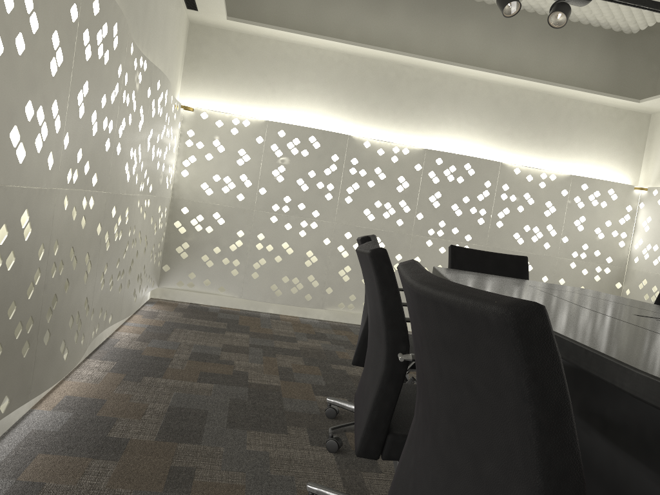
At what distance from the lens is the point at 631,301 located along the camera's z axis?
2.24 m

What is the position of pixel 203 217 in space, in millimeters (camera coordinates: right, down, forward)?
(-900, -214, 4081)

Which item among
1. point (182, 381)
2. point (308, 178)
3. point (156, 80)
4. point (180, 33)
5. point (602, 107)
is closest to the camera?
point (182, 381)

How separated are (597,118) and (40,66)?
14.1 feet

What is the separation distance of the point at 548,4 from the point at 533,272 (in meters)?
1.95

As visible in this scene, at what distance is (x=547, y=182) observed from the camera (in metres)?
4.44

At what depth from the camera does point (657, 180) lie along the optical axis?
4.46 m

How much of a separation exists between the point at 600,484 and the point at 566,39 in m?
4.05

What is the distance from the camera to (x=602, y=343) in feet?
3.32

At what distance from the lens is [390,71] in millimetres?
4335

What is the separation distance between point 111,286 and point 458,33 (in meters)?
3.20

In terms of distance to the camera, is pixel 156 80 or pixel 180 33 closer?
pixel 156 80

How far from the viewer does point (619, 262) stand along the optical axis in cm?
456

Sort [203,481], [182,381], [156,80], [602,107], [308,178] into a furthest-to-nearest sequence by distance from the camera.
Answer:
[602,107], [308,178], [156,80], [182,381], [203,481]

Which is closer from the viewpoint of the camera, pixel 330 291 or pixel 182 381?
pixel 182 381

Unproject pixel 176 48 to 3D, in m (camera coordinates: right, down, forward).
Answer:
(-1.01, -1.31, 3.76)

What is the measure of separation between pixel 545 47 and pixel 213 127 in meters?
2.65

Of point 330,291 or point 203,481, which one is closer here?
point 203,481

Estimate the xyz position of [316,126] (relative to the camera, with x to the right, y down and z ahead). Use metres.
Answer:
(-0.10, -0.91, 4.29)

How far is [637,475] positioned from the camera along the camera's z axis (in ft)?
3.94

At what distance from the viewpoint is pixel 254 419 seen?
7.07 feet

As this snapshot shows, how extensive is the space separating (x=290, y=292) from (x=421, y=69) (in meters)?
1.97

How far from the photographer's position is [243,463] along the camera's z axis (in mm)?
1781
